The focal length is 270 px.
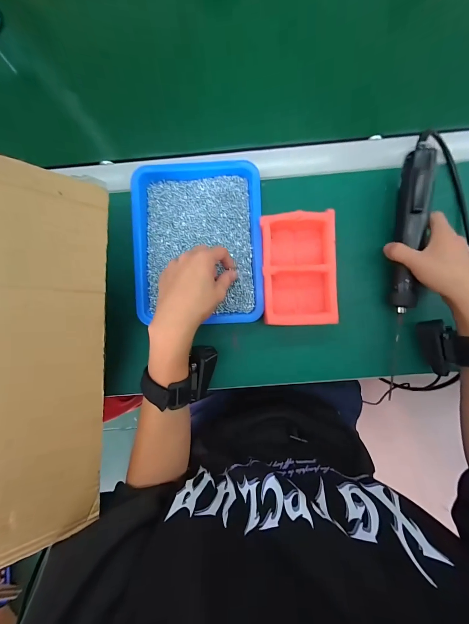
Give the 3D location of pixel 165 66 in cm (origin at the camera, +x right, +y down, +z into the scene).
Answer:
(-19.2, -68.0, 75.8)

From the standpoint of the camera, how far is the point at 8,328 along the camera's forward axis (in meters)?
0.240

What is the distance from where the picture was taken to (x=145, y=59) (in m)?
0.736

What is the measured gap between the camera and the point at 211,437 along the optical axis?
1.496 feet

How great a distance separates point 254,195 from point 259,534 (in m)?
0.385

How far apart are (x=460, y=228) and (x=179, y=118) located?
823mm

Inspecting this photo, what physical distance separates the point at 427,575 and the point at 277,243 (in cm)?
34.9

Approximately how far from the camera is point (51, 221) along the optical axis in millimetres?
267

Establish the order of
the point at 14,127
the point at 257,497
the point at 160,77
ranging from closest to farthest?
the point at 257,497 < the point at 14,127 < the point at 160,77

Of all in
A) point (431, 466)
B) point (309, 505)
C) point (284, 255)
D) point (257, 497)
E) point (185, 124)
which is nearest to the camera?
point (309, 505)

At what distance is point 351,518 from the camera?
0.261 metres

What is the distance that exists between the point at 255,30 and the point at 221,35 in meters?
0.091

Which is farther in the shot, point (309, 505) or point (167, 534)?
point (309, 505)

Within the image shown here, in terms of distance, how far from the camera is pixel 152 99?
795 millimetres

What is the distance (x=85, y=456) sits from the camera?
292mm

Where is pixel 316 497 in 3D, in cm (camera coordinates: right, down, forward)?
(8.8, 19.9, 29.3)

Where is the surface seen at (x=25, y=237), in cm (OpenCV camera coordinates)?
(-19.4, -6.9, 25.3)

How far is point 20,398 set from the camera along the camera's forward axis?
245 millimetres

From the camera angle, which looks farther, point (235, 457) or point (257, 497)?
point (235, 457)

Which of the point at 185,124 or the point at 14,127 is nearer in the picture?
the point at 14,127

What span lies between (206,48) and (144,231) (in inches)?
27.87

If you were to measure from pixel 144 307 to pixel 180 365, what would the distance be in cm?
12.1

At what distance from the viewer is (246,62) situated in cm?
76.8
